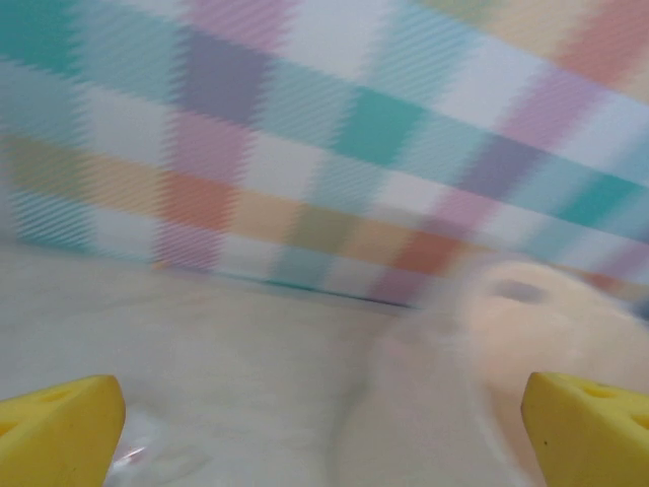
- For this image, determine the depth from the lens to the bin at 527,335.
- 44.9 cm
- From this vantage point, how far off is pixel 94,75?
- 38.5 cm
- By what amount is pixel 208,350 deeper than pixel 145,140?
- 8.2 cm
